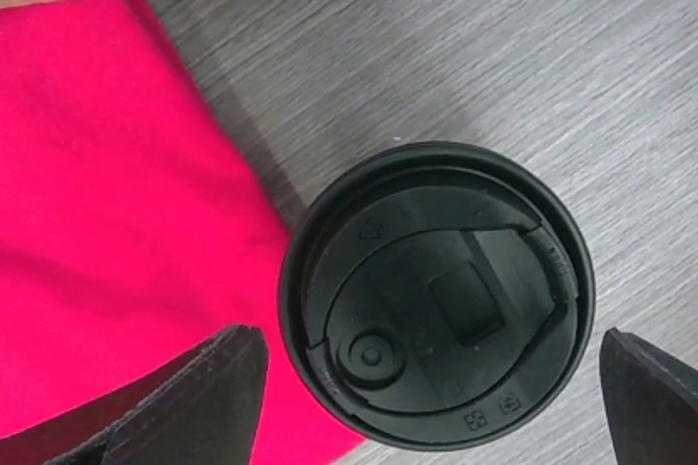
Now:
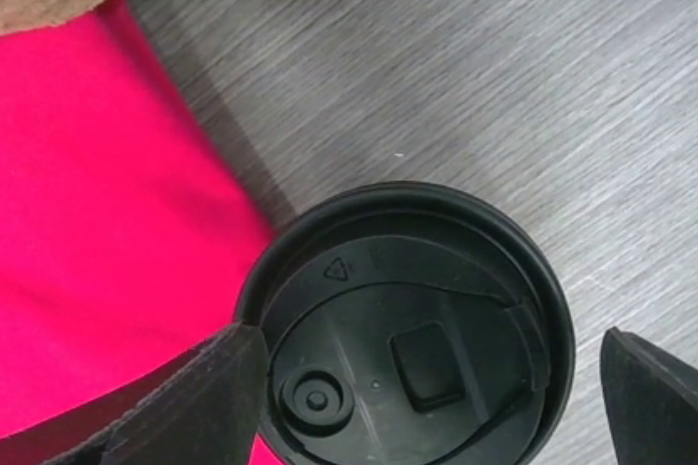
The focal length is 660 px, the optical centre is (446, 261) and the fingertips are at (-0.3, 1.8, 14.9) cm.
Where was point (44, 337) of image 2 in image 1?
[49, 311]
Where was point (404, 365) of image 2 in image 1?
[445, 305]
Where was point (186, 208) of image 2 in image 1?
[194, 183]
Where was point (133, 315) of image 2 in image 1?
[139, 288]
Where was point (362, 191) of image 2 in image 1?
[384, 155]
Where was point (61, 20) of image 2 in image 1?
out of view
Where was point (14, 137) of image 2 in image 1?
[24, 109]
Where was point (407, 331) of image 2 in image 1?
[443, 273]
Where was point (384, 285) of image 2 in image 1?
[416, 235]
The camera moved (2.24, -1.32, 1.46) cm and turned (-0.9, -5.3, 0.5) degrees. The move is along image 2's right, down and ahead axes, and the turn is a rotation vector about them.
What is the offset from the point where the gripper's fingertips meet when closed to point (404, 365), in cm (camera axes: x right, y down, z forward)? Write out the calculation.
Match in image 1: (445, 305)
Lens distortion: small
Without the rotation = (445, 305) rotated by (0.9, 5.3, -0.5) degrees = (507, 294)
Shift in x = 507 - 404 = 103 px
Pixels from centre = 507 - 446 = 61 px
Depth = (focal length · move right - pixels from centre · move ahead) / shift = (660 · 2.24 - 61 · 1.46) / 103 = (1478.4 - 89.06) / 103 = 1389.34 / 103 = 13.5 cm
Right of the camera = (x - centre x) · depth / focal length = (404 - 446) · 13.5 / 660 = -0.9 cm
Down from the camera = (y - centre y) · depth / focal length = (365 - 261) · 13.5 / 660 = 2.1 cm
Offset = (right, down, depth) - fingertips = (-0.9, 2.1, 13.5) - (-0.3, 1.8, 14.9) = (-0.6, 0.3, -1.4) cm
Would the fingertips close on that exact spot? yes
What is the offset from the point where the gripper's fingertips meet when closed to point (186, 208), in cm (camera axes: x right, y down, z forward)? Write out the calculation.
Match in image 1: (194, 183)
Lens distortion: small
Without the rotation = (194, 183) rotated by (0.9, 5.3, -0.5) degrees = (261, 177)
Shift in x = 261 - 186 = 75 px
Pixels from centre = 261 - 446 = -185 px
Depth = (focal length · move right - pixels from centre · move ahead) / shift = (660 · 2.24 - (-185) · 1.46) / 75 = (1478.4 - (-270.1)) / 75 = 1748.5 / 75 = 23.3 cm
Right of the camera = (x - centre x) · depth / focal length = (186 - 446) · 23.3 / 660 = -9.2 cm
Down from the camera = (y - centre y) · depth / focal length = (208 - 261) · 23.3 / 660 = -1.9 cm
Offset = (right, down, depth) - fingertips = (-9.2, -1.9, 23.3) - (-0.3, 1.8, 14.9) = (-8.9, -3.7, 8.4) cm
Would the fingertips close on that exact spot? no
